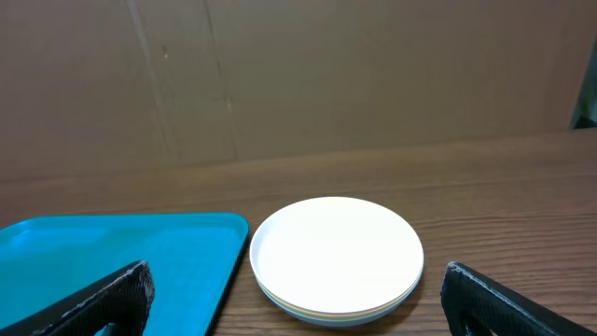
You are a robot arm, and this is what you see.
Q1. My fingers vs the plates at (336, 257): how far apart, left to right?
A1. 4.4 centimeters to the right.

Q2. How far does the hand need to go straight ahead to be even with the plates at (336, 257)?
A2. 19.6 centimeters.

